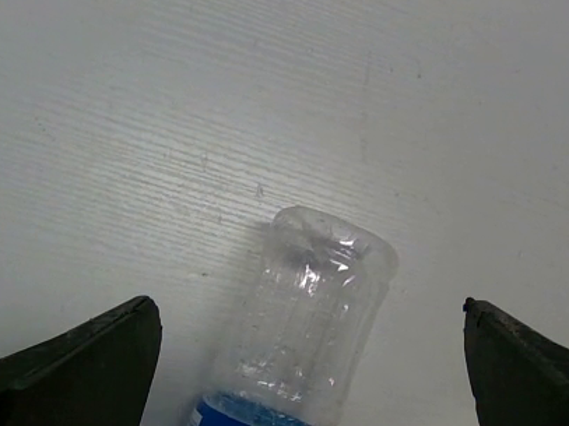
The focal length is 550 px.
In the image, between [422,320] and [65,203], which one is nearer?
[65,203]

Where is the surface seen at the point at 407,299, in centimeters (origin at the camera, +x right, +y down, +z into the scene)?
(7.0, 4.9, 30.5)

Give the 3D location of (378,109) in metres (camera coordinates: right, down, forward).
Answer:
(0.054, -0.059, 0.314)

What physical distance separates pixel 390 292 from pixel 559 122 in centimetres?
16.4

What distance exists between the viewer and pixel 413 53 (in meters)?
0.324

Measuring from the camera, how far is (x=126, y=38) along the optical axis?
284mm

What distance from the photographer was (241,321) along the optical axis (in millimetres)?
281

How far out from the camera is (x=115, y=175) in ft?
0.903

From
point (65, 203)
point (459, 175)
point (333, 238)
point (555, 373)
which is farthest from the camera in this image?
point (459, 175)

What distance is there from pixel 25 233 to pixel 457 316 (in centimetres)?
23.2

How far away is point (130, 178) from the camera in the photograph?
10.89 inches

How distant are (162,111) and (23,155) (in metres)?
0.068

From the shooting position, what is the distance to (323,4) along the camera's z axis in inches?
12.33

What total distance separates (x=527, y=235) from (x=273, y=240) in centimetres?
16.2

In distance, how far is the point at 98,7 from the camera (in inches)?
11.14

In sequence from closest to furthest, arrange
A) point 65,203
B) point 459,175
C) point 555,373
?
1. point 555,373
2. point 65,203
3. point 459,175

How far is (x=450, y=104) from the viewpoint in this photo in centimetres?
32.7

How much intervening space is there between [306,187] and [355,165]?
0.032 m

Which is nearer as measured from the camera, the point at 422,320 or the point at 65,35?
the point at 65,35

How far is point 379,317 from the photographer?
0.300 metres

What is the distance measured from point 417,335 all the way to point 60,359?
0.240 metres

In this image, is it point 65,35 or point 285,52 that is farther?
point 285,52

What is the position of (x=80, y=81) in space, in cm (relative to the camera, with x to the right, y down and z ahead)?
(-9.8, -6.3, 27.7)
